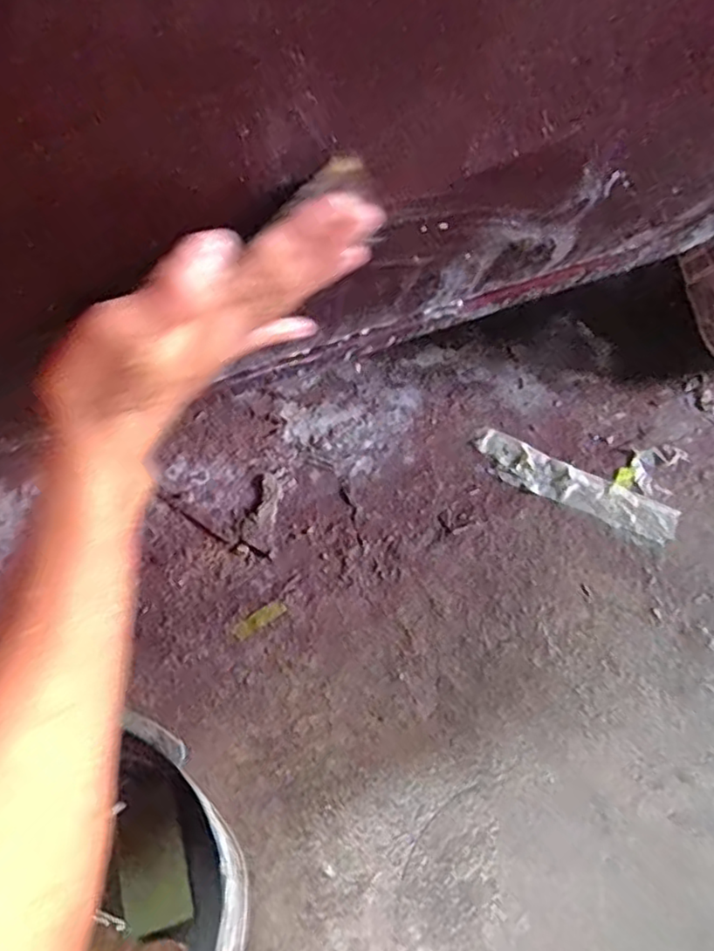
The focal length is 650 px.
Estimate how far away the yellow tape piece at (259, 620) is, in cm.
71.7
